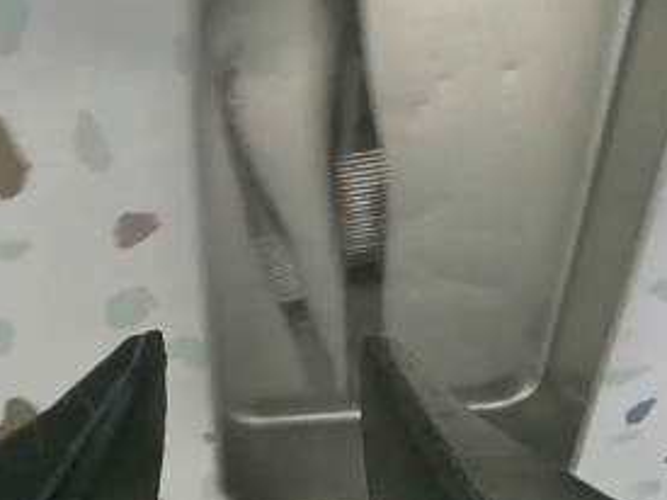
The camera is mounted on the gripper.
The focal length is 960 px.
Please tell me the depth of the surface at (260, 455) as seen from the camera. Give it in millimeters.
Around 246 millimeters.

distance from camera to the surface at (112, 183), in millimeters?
Around 200 millimeters.

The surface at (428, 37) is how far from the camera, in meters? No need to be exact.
I'd estimate 0.19 meters.

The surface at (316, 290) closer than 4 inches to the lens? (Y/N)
N

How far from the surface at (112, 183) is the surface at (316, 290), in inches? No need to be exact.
Estimated: 2 inches.

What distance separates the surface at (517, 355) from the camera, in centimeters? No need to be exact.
Estimated at 25 centimeters.

